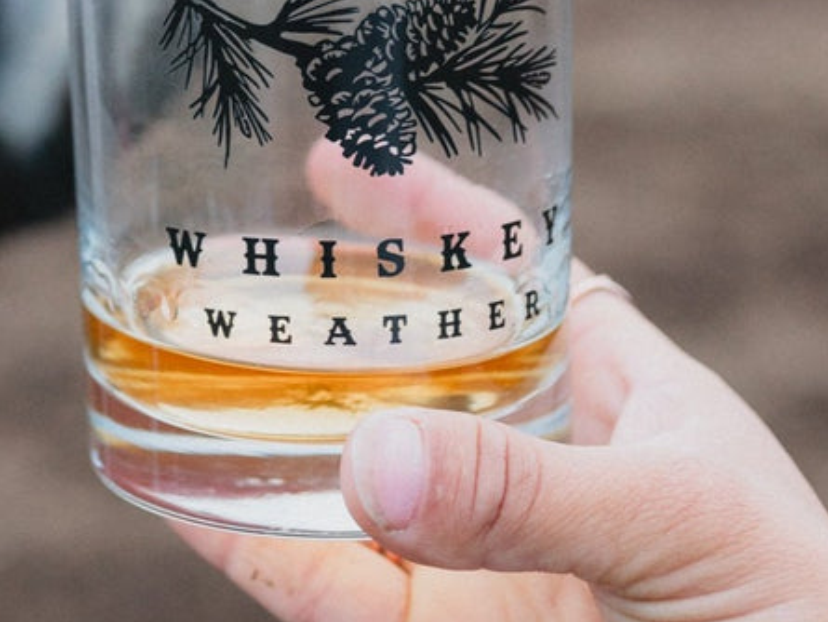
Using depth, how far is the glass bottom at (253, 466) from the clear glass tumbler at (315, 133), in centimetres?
5.3 cm

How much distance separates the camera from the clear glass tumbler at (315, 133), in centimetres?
42.5 cm

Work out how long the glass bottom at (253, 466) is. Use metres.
0.073 m

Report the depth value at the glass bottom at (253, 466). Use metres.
0.436 m

